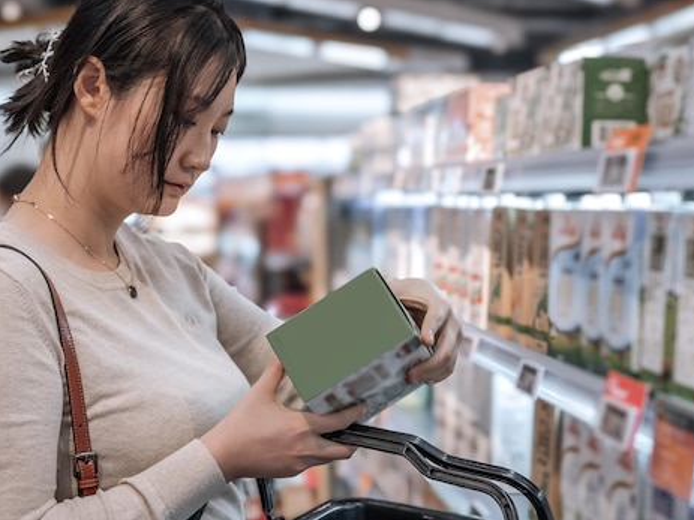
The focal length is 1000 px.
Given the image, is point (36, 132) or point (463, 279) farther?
point (463, 279)

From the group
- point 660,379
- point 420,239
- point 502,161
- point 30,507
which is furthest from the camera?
point 420,239

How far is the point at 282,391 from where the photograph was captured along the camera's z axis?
3.69 feet

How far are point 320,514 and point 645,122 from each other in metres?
0.99

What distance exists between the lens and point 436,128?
3.07 metres

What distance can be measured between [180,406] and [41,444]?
0.21 meters

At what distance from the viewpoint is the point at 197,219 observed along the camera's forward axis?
857 centimetres

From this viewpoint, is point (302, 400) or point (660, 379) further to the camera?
point (660, 379)

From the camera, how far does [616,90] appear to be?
1867mm

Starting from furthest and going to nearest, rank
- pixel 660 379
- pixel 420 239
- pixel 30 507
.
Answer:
pixel 420 239, pixel 660 379, pixel 30 507

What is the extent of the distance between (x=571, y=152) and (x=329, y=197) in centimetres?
297

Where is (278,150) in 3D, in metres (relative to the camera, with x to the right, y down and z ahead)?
(-0.89, -1.42, 13.07)

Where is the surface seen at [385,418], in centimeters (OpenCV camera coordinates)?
(13, 53, 332)

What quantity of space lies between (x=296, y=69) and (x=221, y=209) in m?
2.16

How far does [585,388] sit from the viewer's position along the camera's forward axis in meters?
1.90

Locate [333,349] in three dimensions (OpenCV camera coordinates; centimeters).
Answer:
(-1, 9, 105)

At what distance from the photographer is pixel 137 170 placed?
124cm

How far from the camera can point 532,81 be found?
2.26m

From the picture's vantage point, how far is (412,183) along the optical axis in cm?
307

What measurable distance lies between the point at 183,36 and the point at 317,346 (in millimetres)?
429

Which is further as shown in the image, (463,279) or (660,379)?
(463,279)

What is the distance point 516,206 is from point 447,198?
556 millimetres

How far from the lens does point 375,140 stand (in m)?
3.97
